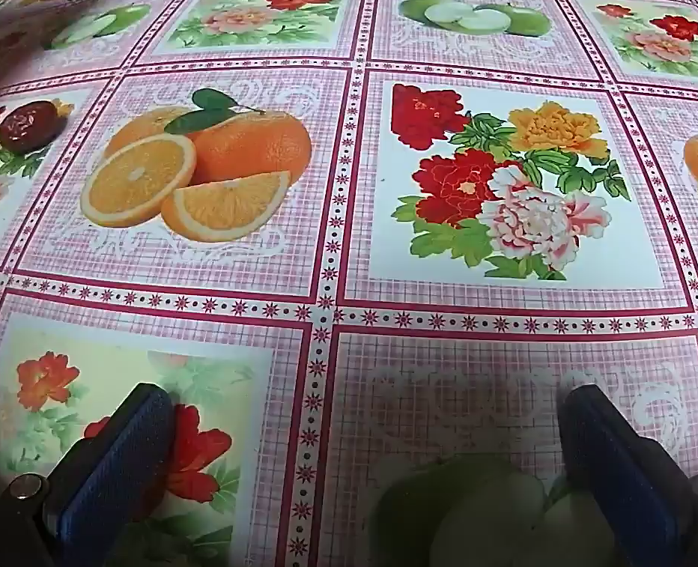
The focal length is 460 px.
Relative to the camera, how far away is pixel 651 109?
16.7 centimetres

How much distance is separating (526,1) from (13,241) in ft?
0.977

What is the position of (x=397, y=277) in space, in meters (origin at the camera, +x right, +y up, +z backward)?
(0.014, 0.002, -0.134)

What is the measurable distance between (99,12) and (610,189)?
324mm

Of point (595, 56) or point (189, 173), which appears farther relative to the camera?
point (595, 56)

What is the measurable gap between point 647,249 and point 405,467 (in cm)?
10.6

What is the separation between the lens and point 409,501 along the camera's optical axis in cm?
10.2

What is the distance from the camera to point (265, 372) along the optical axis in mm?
120

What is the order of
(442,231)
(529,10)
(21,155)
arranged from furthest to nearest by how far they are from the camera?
(529,10), (21,155), (442,231)

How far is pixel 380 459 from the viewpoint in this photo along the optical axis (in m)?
0.108

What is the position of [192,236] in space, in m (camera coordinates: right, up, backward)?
(-0.051, 0.015, -0.144)

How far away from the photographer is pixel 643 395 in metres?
0.108

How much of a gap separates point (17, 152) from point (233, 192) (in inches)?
4.89

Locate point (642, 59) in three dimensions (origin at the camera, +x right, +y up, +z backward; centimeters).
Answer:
(15.6, 11.7, -18.7)

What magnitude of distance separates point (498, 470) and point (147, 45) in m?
0.252

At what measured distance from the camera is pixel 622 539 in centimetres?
7.2

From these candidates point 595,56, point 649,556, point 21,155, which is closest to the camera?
point 649,556

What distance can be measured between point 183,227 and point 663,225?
0.551ft

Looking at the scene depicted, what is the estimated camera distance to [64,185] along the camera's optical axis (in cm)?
15.9

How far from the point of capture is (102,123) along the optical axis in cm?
17.7

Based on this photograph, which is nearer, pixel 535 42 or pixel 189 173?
pixel 189 173

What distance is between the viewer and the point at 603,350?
0.117m

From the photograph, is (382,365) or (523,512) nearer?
(523,512)
